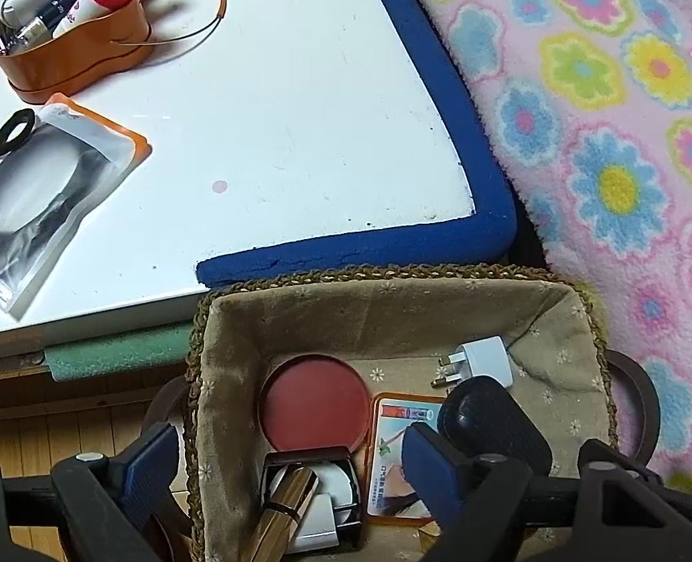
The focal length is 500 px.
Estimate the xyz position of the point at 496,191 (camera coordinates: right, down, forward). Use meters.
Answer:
(0.106, -0.063, 0.335)

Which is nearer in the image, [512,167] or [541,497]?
[541,497]

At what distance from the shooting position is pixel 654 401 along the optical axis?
237 millimetres

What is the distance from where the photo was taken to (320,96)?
0.368 m

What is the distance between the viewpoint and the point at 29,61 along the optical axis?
0.318 m

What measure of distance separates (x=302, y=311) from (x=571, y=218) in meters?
0.179

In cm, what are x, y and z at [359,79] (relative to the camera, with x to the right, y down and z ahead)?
(1.3, -16.1, 37.7)

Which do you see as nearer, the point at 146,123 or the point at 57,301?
the point at 57,301

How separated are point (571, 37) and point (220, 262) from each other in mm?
298

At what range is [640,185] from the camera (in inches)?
10.28

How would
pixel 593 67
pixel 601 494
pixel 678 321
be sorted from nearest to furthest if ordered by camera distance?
pixel 601 494 → pixel 678 321 → pixel 593 67

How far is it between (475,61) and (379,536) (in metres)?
0.351

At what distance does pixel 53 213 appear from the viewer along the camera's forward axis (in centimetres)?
30.4

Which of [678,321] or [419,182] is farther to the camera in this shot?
[419,182]

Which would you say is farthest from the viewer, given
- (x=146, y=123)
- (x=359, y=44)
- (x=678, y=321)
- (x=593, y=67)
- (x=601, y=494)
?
(x=359, y=44)

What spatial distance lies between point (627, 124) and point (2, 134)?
475 mm

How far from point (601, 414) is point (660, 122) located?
191 millimetres

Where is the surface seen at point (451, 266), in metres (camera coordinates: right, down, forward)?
(0.059, -0.008, 0.278)

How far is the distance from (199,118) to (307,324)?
0.183 meters

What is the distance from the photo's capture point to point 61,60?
1.093ft

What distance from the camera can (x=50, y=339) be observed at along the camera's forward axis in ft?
1.041

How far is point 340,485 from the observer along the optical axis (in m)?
0.297

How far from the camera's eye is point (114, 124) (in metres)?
0.339
